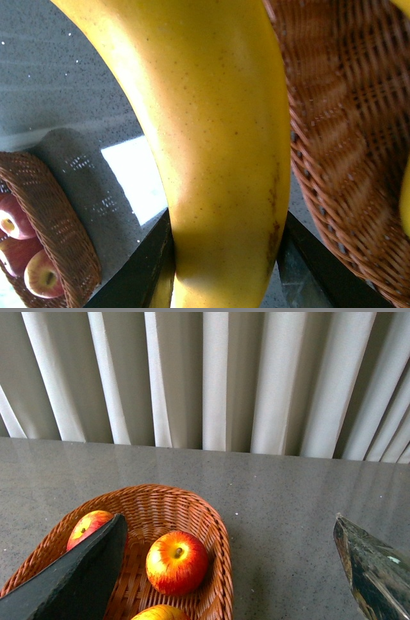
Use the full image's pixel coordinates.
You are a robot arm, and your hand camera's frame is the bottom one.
Question: I need to know: is the apple basket near (x=214, y=530) over 20 cm from the camera? Return JSON.
Answer: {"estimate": true}

Question: I need to know: is pixel (x=93, y=567) over 6 cm from the camera? Return JSON.
Answer: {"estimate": true}

Question: I need to know: is pixel (x=235, y=433) over 47 cm from the camera? Return JSON.
Answer: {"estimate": true}

